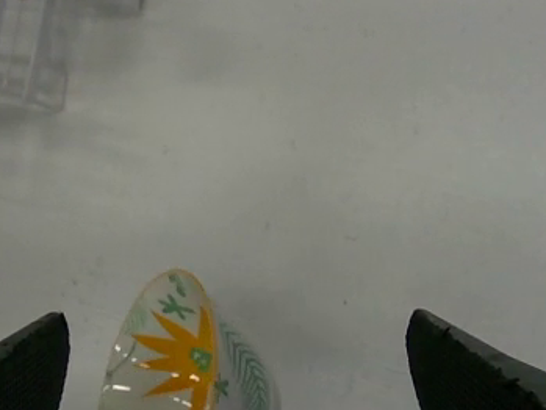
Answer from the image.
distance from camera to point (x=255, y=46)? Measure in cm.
47.4 cm
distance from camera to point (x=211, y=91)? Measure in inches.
18.9 in
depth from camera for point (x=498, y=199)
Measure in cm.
42.9 cm
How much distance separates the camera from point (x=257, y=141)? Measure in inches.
18.5 in
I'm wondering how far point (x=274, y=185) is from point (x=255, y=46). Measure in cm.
10.7 cm
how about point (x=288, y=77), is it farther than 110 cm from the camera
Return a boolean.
false
